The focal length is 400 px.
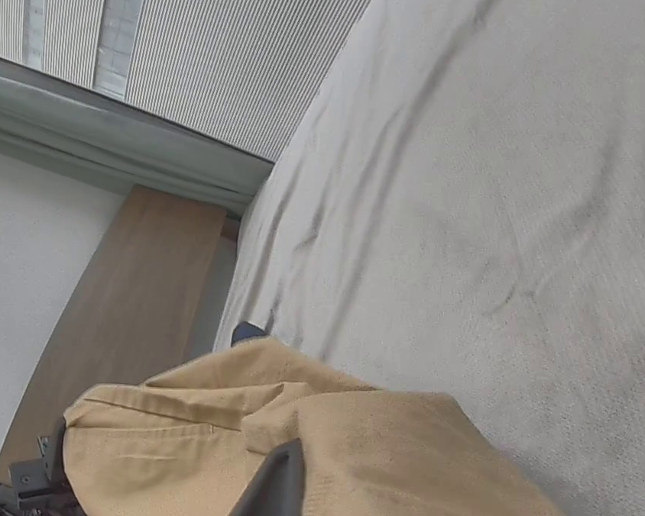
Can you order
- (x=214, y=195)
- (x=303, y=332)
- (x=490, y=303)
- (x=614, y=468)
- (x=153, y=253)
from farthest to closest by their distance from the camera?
(x=214, y=195), (x=153, y=253), (x=303, y=332), (x=490, y=303), (x=614, y=468)

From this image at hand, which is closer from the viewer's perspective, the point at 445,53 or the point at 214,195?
the point at 445,53

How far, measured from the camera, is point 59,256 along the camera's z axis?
1.20 meters

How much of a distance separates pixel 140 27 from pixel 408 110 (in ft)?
3.82

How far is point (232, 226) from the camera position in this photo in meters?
1.54

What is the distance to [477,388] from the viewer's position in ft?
0.72

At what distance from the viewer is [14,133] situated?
121.7 cm

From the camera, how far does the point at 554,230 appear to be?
201 mm

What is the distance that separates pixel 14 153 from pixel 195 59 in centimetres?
86.2

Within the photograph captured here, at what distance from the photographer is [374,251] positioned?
1.341ft

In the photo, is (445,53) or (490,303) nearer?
(490,303)

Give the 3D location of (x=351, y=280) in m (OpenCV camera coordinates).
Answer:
(0.032, 0.025, 0.440)

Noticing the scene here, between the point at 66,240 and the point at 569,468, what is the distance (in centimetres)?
150.7

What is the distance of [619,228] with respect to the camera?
16.2 centimetres

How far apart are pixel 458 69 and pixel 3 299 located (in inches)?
53.09

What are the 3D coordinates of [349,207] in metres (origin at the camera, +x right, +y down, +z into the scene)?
(0.036, -0.066, 0.514)

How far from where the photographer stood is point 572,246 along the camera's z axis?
0.19 metres

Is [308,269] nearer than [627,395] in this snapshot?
No

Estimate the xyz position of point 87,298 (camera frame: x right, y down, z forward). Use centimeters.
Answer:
(-73.1, 13.1, 111.6)

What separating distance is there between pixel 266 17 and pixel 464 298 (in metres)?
1.18

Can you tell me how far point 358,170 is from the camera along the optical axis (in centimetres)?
52.3

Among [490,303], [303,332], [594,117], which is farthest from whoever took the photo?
[303,332]

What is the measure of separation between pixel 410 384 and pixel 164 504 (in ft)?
0.60
